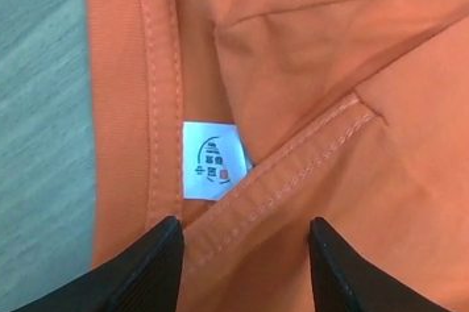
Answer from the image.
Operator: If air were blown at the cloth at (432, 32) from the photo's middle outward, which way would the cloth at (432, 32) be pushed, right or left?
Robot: Right
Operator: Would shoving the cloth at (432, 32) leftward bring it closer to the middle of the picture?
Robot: Yes
